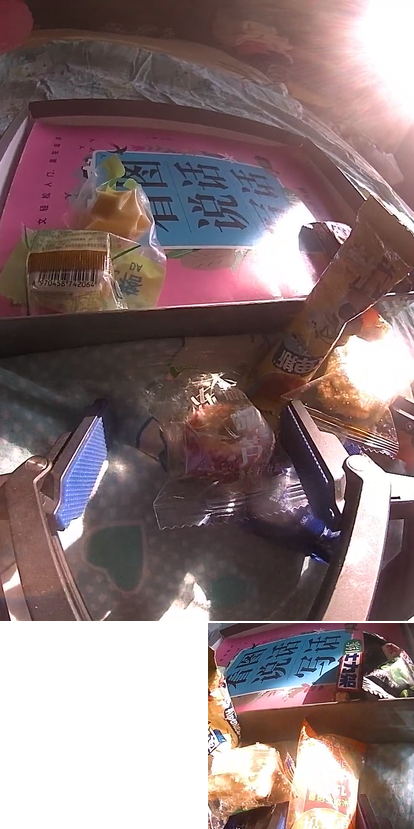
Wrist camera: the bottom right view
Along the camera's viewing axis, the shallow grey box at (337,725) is 13.2 cm out.
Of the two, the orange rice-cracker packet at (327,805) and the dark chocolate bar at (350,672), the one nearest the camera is the orange rice-cracker packet.
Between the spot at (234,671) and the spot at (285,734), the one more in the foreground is the spot at (285,734).
